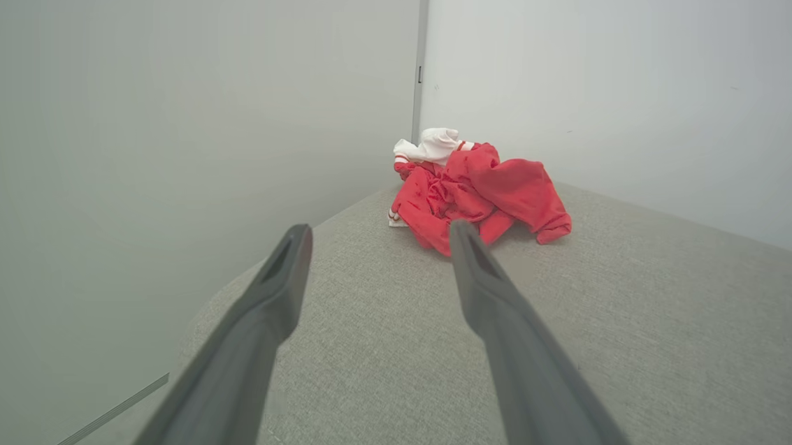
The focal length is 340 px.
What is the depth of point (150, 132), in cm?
40.2
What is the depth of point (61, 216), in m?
0.35
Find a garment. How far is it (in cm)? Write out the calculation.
Pixel: (476, 190)
Opposite edges: (401, 187), (563, 204)
Size in the image = sqrt((563 - 401)^2 + (204 - 187)^2) = 163 px
True size: about 17.0 cm
Distance = focal length * true size / size in the image = 340 * 17.0 / 163 = 35.5 cm
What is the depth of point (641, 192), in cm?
62.5
